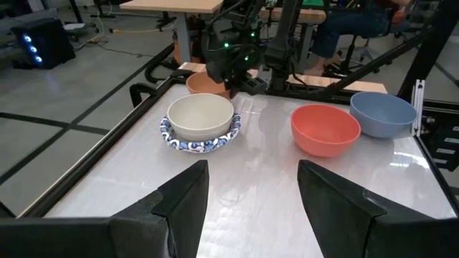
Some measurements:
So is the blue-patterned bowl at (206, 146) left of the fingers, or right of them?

left

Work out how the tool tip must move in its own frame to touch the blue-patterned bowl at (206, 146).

2.8 inches left, 6.3 inches down, 15.5 inches forward

